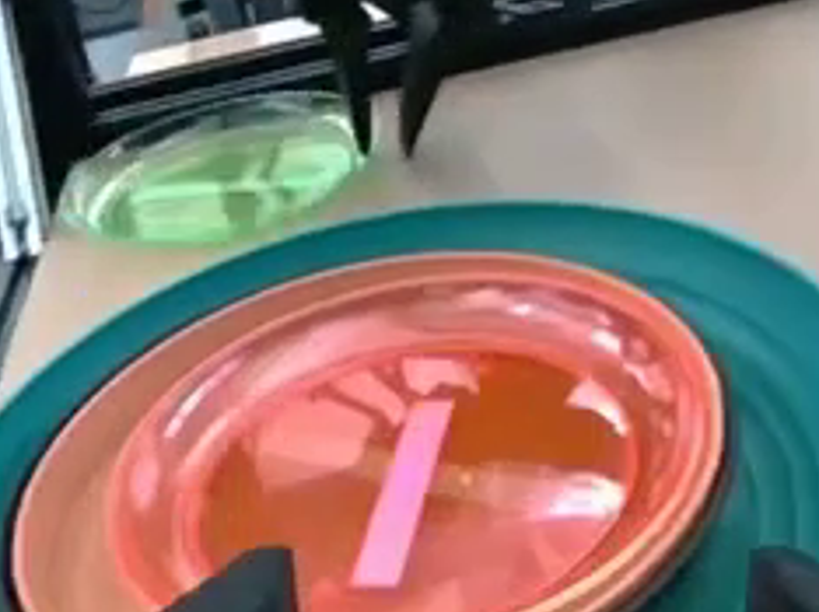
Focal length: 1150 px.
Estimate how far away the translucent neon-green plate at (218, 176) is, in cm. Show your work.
Real span ≈ 14.0 cm
Opposite edges: (71, 225), (353, 131)
Apparent span = sqrt((353 - 71)^2 + (225 - 131)^2) = 297 px
Depth = focal length * real span / apparent span = 1150 * 14.0 / 297 = 54.2 cm
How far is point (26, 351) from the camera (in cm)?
45.0
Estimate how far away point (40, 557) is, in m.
0.28
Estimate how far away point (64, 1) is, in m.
0.61
